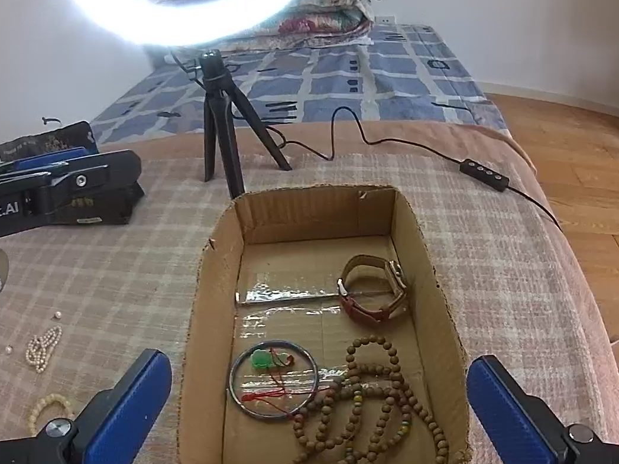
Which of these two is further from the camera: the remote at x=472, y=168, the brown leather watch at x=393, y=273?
The remote is more distant.
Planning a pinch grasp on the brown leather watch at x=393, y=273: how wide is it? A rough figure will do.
That'd be about 56mm.
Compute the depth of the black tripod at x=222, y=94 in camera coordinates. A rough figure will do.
361mm or so.
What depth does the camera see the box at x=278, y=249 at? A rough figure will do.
370mm.
